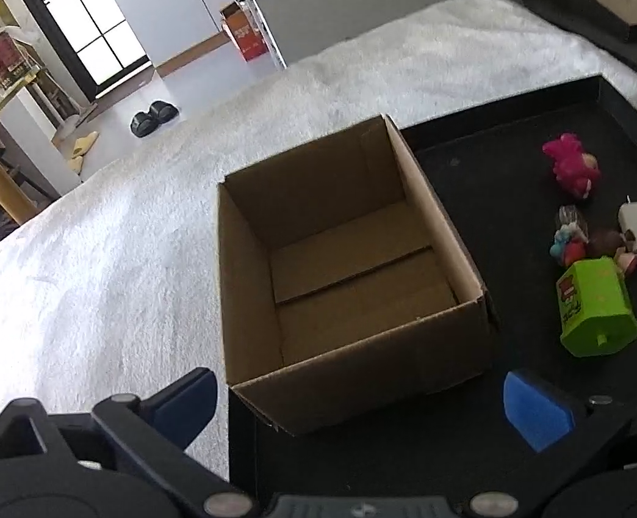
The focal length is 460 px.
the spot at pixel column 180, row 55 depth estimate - 255 centimetres
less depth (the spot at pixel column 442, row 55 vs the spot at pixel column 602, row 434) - the spot at pixel column 602, row 434
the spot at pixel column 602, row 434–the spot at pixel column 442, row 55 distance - 63 centimetres
